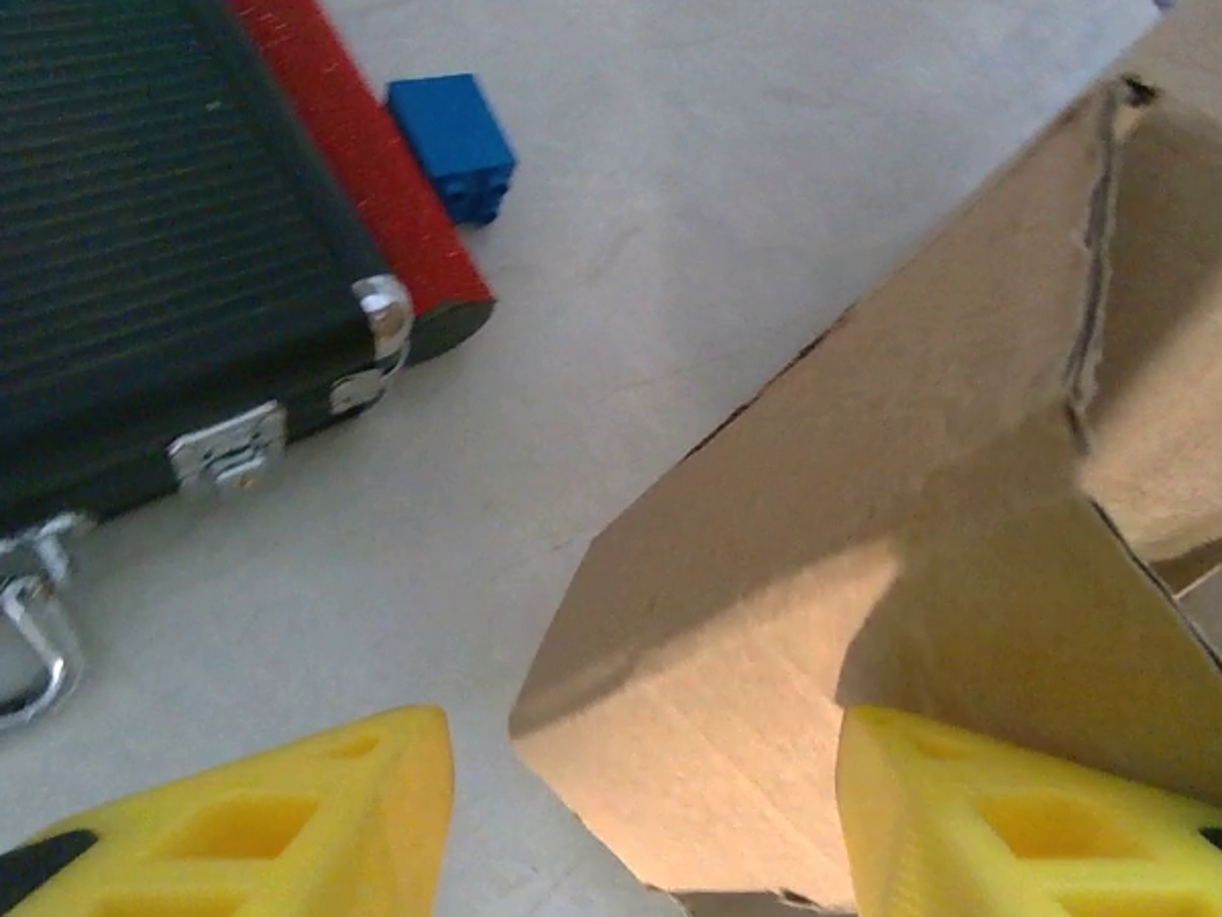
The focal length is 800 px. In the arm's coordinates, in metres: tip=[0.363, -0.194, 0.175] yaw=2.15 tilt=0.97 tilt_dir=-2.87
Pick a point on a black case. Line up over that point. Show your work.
Black case: at (206, 308)
Spot straight below the gripper: (419, 801)
Gap right in the image ≈ -0.070 m
Gap up in the image ≈ 0.099 m
Image right, in the arm's axes = (cos(yaw), sin(yaw)) = (cos(2.15), sin(2.15)) = (-0.547, 0.837)
Image up, in the arm's axes = (-sin(yaw), cos(yaw)) = (-0.837, -0.547)
Move = gap right × image right + gap up × image up = -0.070 × (-0.547, 0.837) + 0.099 × (-0.837, -0.547) = (-0.045, -0.113) m
New position = tip + move = (0.363, -0.194) + (-0.045, -0.113) = (0.318, -0.307) m
Distance to move = √((-0.045)² + (-0.113)²) = 0.122 m
Lined up before moving (within 0.02 m)? 0.122 ≥ 0.02, so no
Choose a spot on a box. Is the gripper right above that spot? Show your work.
Box: at (958, 518)
Spot straight below the gripper: (419, 801)
Gap right in the image ≈ 0.014 m
Gap up in the image ≈ 0.018 m
Image right, in the arm's axes = (cos(yaw), sin(yaw)) = (cos(2.15), sin(2.15)) = (-0.547, 0.837)
Image up, in the arm's axes = (-sin(yaw), cos(yaw)) = (-0.837, -0.547)
Move = gap right × image right + gap up × image up = 0.014 × (-0.547, 0.837) + 0.018 × (-0.837, -0.547) = (-0.023, 0.002) m
New position = tip + move = (0.363, -0.194) + (-0.023, 0.002) = (0.340, -0.192) m
Distance to move = √((-0.023)² + 0.002²) = 0.023 m
Lined up (within 0.02 m)? 0.023 ≥ 0.02, so no
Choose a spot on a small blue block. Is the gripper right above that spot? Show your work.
Small blue block: at (445, 119)
Spot straight below the gripper: (419, 801)
Gap right in the image ≈ -0.023 m, ignoring height (the point only appears right of the landing spot because of the viewpoint)
Gap up in the image ≈ 0.206 m
Image right, in the arm's axes = (cos(yaw), sin(yaw)) = (cos(2.15), sin(2.15)) = (-0.547, 0.837)
Image up, in the arm's axes = (-sin(yaw), cos(yaw)) = (-0.837, -0.547)
Move = gap right × image right + gap up × image up = -0.023 × (-0.547, 0.837) + 0.206 × (-0.837, -0.547) = (-0.160, -0.132) m
New position = tip + move = (0.363, -0.194) + (-0.160, -0.132) = (0.203, -0.326) m
Distance to move = √((-0.160)² + (-0.132)²) = 0.207 m
Lined up (within 0.02 m)? 0.207 ≥ 0.02, so no
